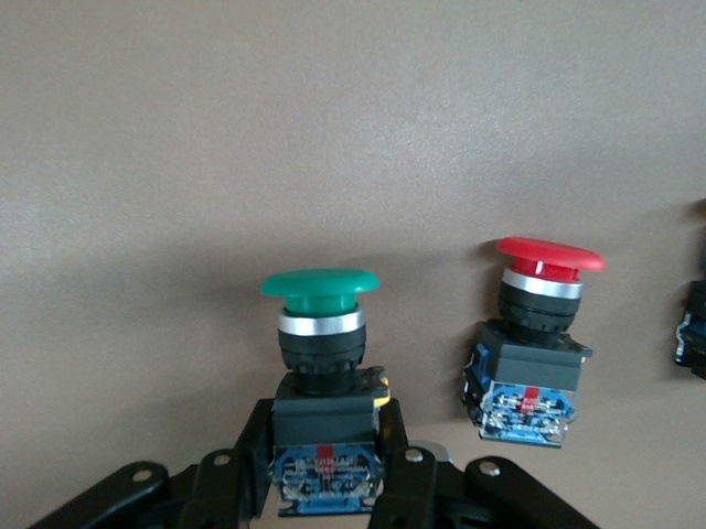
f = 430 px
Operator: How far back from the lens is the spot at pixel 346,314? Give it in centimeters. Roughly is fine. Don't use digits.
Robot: fourteen centimetres
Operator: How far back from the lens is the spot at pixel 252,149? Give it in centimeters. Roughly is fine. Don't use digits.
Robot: seventeen centimetres
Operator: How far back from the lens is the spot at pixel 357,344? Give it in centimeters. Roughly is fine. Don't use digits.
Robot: fourteen centimetres
